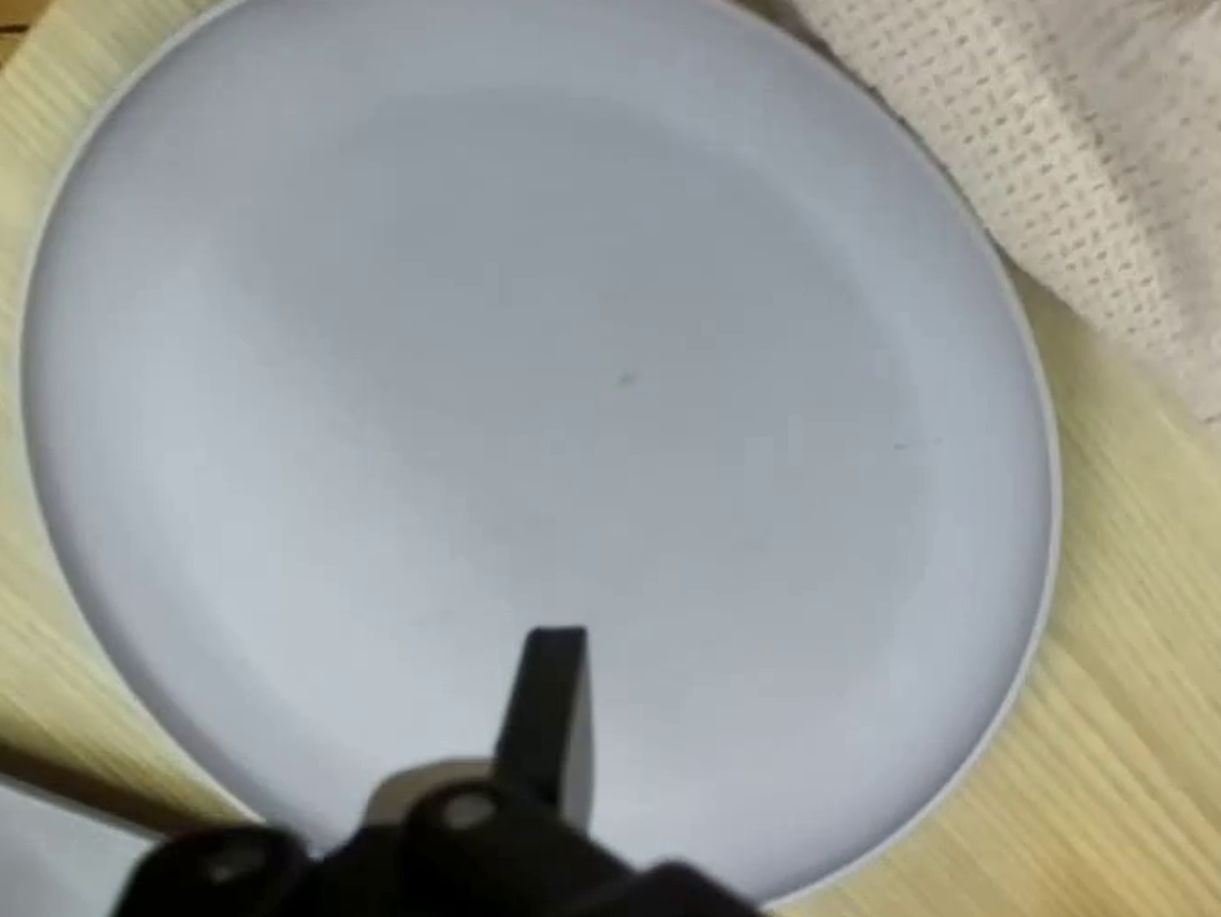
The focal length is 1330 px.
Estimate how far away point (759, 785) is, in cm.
36.2
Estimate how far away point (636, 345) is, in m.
0.32
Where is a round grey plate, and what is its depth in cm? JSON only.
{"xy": [542, 341], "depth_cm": 32.1}
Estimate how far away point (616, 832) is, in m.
0.38
